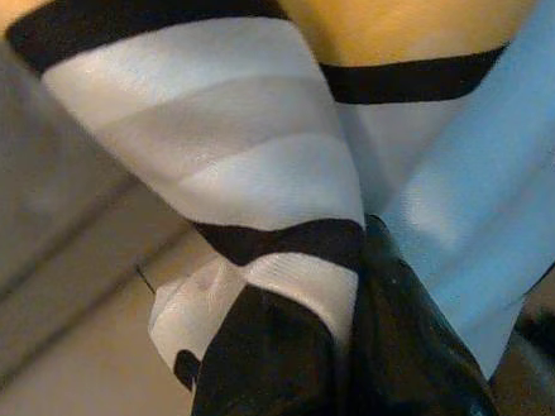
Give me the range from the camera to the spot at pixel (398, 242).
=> Roughly 9.8 centimeters
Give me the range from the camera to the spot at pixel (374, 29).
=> Roughly 8.2 centimeters
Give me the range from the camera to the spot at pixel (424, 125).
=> Roughly 9.0 centimeters
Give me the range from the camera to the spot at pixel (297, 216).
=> Roughly 6.9 centimeters
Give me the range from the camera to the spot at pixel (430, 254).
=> Roughly 10.0 centimeters
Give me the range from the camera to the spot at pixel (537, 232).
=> Roughly 11.9 centimeters
